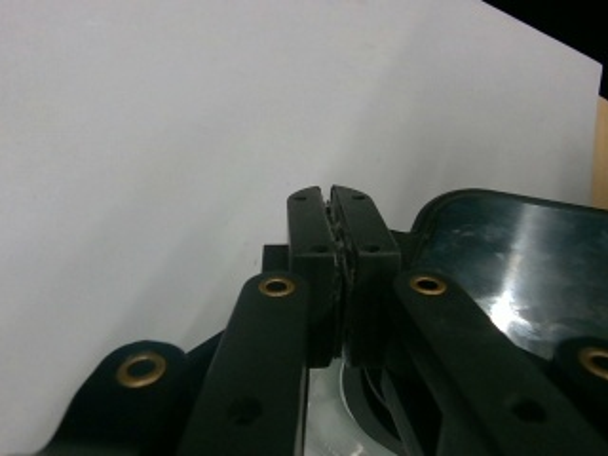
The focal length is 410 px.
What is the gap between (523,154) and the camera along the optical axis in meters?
0.30

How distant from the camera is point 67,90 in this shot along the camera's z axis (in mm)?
222

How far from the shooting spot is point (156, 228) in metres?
0.20

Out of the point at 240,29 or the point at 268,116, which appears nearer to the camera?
the point at 268,116

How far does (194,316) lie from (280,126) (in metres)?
0.13

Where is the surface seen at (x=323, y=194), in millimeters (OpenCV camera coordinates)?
(11, -19, 238)

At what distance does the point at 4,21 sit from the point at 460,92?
1.006 feet

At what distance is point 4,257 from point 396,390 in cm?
17.3

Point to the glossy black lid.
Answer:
(559, 257)

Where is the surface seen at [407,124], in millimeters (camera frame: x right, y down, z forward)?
(71, -71, 285)

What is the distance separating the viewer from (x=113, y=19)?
0.26 meters

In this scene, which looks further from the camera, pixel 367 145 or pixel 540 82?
pixel 540 82

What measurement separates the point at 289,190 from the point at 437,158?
111 millimetres

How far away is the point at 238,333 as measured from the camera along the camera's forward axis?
2.53 inches

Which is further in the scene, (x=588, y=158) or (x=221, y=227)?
(x=588, y=158)

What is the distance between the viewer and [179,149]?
0.734 ft

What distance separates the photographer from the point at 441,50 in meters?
0.34

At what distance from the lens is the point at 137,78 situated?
240 millimetres
